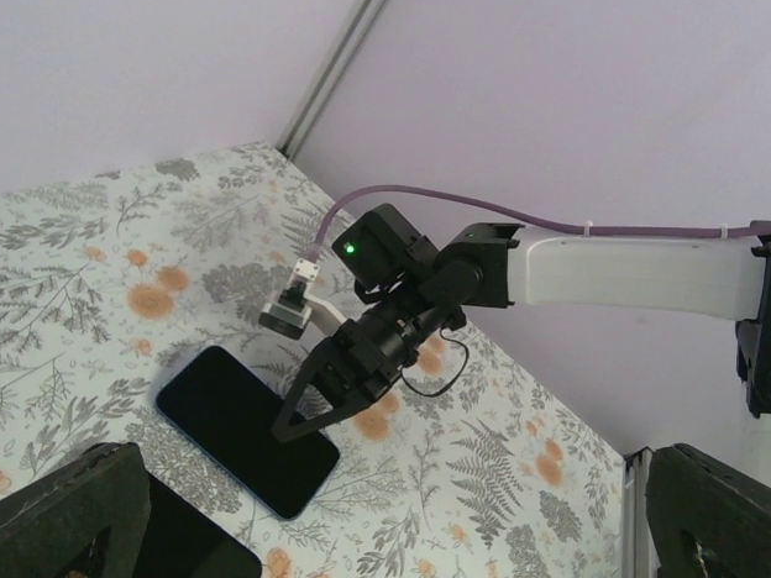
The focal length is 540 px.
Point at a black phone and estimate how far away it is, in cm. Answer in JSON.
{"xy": [216, 402], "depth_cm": 44.3}
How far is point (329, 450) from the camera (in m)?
0.477
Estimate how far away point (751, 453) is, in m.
0.400
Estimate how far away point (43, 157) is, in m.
0.485
